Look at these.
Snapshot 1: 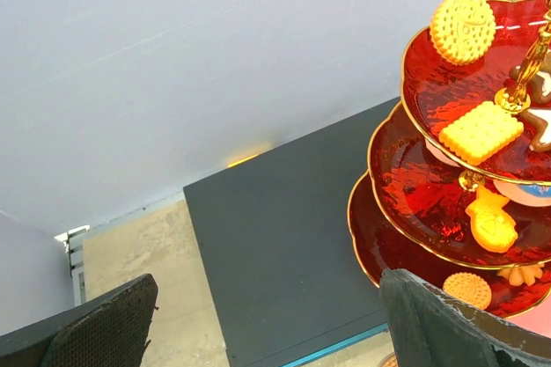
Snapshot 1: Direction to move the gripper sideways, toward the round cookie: right.
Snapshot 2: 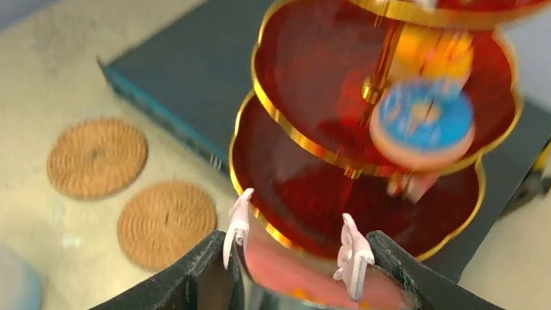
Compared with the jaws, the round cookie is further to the left in the image.
